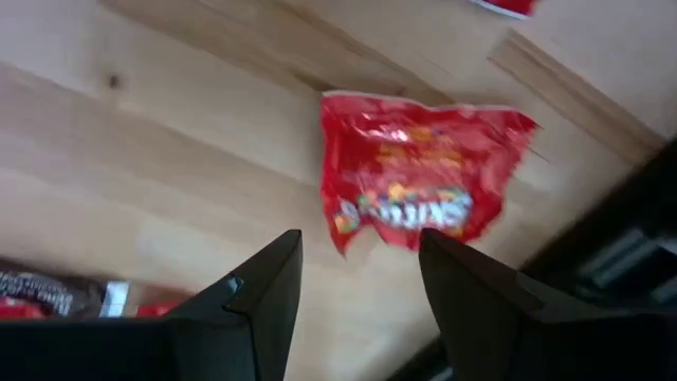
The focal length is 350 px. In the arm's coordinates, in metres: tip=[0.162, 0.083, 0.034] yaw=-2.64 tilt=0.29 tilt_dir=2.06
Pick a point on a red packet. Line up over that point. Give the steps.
Red packet: at (421, 160)
Going straight down, the gripper lands at: (365, 188)
Gap right in the picture ≈ 0.020 m
Gap up in the picture ≈ 0.012 m
Picture right, in the arm's axes = (cos(yaw), sin(yaw)) = (cos(-2.64), sin(-2.64)) = (-0.877, -0.481)
Picture up, in the arm's axes = (-sin(yaw), cos(yaw)) = (0.481, -0.877)
Move = gap right × picture right + gap up × picture up = 0.020 × (-0.877, -0.481) + 0.012 × (0.481, -0.877) = (-0.012, -0.020) m
New position = tip + move = (0.162, 0.083) + (-0.012, -0.020) = (0.150, 0.063) m
Length of the move = √((-0.012)² + (-0.020)²) = 0.023 m
Lined up already (within 0.02 m)? 0.023 ≥ 0.02, so no
